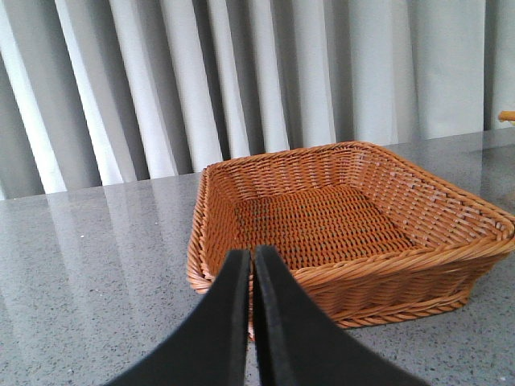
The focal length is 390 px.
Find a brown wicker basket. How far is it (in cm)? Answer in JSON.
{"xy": [451, 256], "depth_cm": 24.9}
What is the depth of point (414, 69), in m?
0.77
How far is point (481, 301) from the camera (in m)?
0.30
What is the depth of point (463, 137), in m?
0.78
